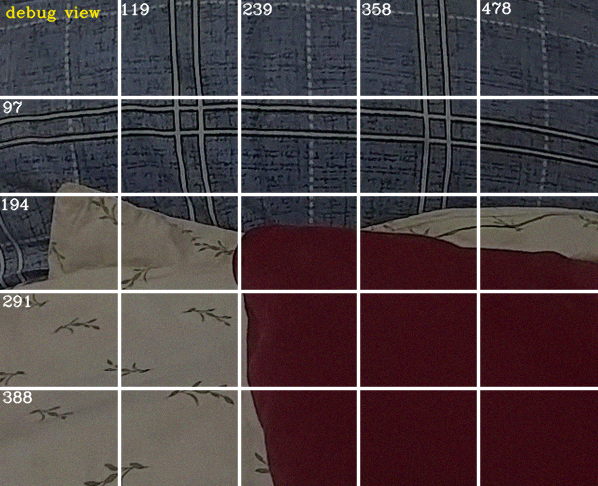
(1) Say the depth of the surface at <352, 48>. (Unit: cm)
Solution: About 34.5 cm
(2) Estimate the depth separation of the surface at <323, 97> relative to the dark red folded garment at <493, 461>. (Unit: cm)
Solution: About 20.9 cm
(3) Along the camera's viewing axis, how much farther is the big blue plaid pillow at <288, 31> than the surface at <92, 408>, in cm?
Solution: About 11.6 cm
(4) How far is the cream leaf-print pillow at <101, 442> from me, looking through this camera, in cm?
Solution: About 20.8 cm
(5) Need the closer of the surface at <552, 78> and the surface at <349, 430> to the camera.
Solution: The surface at <349, 430>
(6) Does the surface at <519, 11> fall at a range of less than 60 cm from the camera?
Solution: Yep
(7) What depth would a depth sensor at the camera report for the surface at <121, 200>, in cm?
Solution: About 35.0 cm
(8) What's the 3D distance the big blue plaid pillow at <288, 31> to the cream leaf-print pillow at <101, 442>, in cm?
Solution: About 25.9 cm
